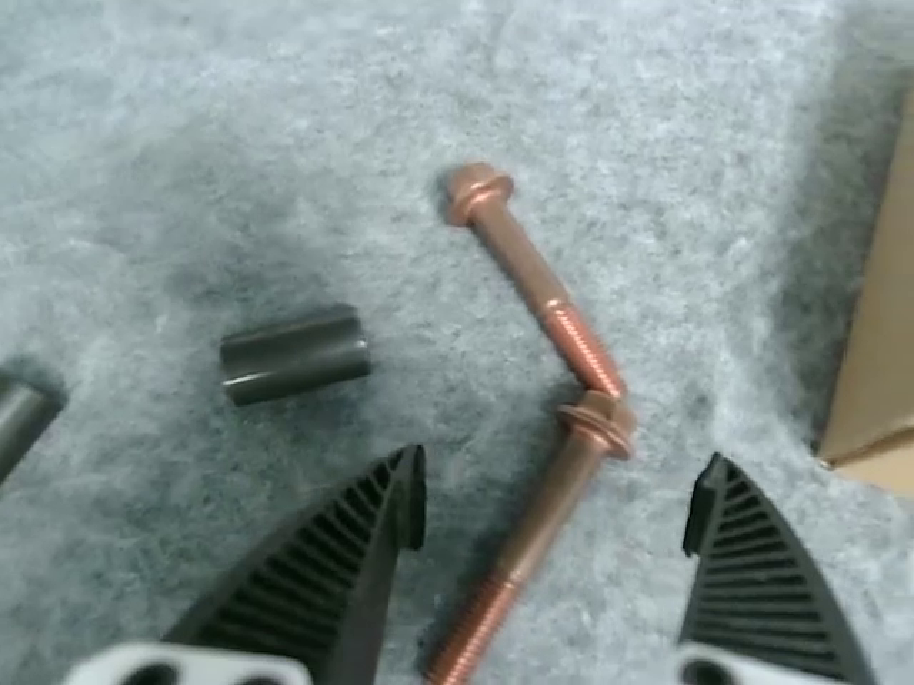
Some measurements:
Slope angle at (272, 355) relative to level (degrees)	6 deg
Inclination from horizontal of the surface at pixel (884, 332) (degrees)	87 deg
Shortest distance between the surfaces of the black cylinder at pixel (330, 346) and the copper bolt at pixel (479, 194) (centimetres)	3.8 centimeters
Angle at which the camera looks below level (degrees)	67 deg
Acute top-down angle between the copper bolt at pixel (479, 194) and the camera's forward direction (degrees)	27 deg
